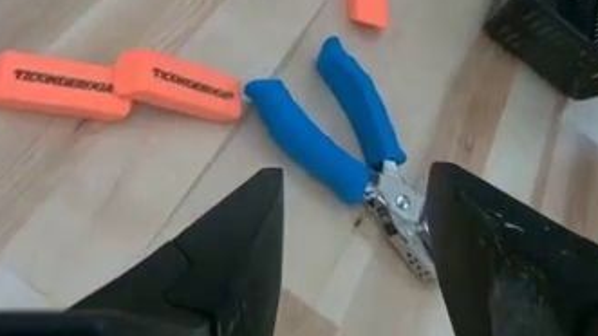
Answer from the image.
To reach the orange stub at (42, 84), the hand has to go left.
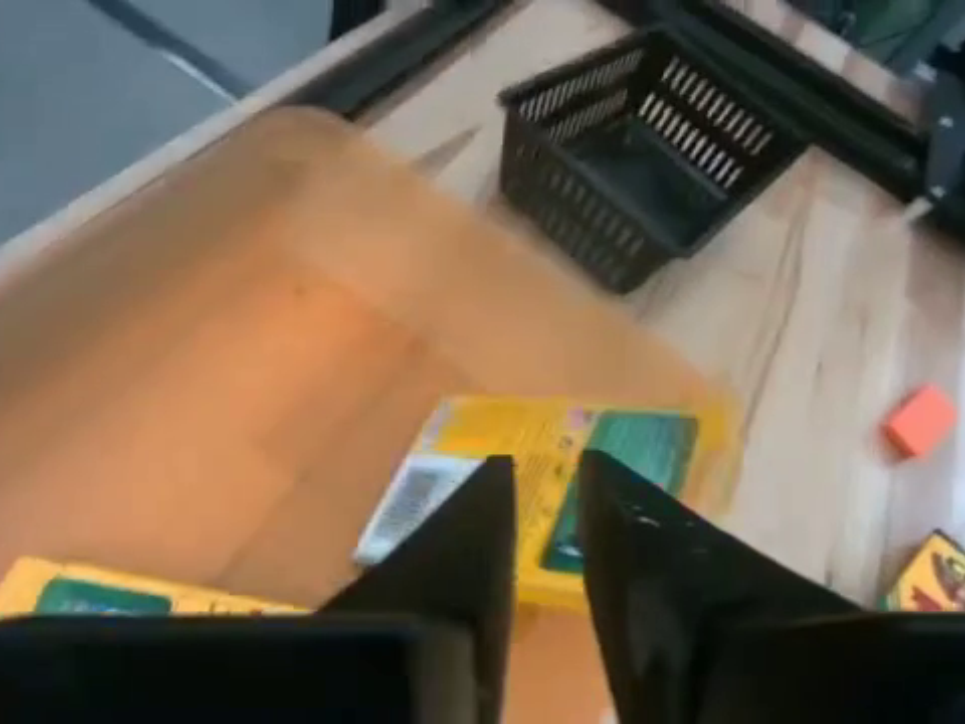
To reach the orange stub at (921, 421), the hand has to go right.
